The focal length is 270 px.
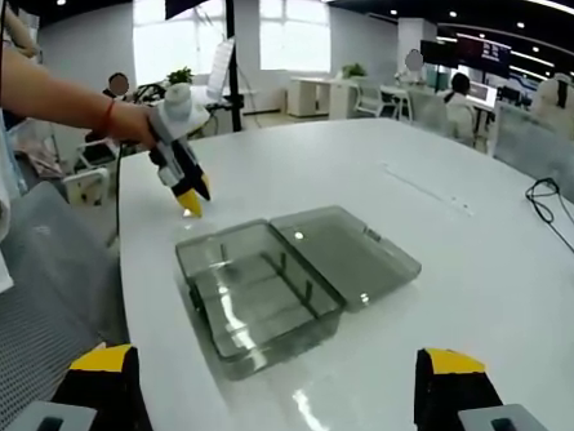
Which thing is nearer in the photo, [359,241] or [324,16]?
[359,241]

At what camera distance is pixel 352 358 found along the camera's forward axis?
220 millimetres

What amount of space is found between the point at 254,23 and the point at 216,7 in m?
0.843

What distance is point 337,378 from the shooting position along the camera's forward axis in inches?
7.96

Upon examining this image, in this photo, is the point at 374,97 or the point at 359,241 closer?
the point at 359,241

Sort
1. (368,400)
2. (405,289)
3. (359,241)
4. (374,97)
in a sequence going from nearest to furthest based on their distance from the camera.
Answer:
(368,400), (405,289), (359,241), (374,97)

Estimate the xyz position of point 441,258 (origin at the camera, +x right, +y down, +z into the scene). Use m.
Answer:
(0.220, 0.058, 0.339)

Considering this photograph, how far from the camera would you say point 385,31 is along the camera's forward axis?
209.18 inches

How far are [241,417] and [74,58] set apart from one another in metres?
5.557

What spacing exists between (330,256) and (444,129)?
2013 mm

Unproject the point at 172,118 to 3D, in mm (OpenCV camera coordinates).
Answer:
(-157, -137, 337)

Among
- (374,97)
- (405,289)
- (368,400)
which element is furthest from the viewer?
(374,97)

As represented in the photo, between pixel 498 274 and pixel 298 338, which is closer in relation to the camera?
pixel 298 338

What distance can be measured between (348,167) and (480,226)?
32.7cm

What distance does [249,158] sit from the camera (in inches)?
26.75

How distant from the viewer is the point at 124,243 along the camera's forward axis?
366 millimetres

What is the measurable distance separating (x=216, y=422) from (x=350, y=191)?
44.4cm

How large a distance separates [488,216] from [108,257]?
673 mm

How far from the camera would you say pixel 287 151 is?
2.355ft

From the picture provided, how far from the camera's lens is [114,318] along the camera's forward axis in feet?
0.862

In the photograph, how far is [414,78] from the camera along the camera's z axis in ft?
11.550

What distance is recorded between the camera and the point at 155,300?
0.274 m

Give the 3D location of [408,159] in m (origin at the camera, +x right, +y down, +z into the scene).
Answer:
(0.342, -0.161, 0.707)
